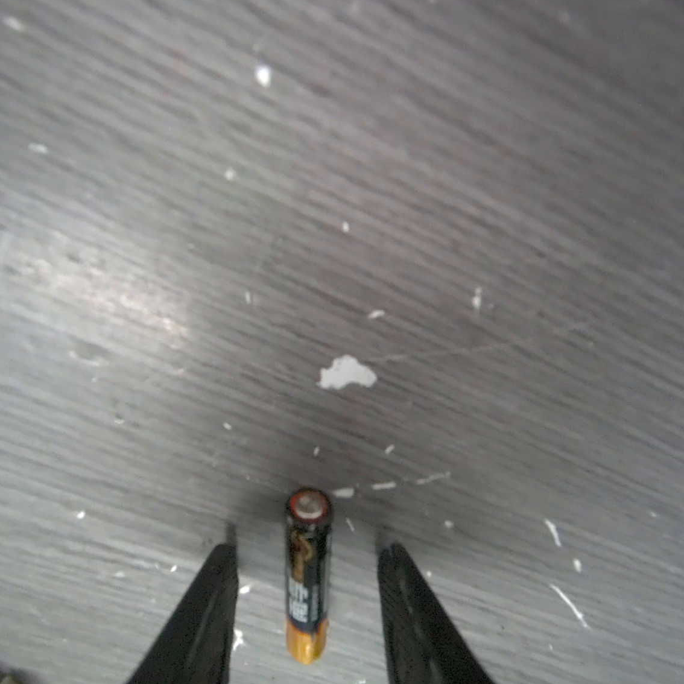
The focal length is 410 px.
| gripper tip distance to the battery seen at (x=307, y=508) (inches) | 0.6 |
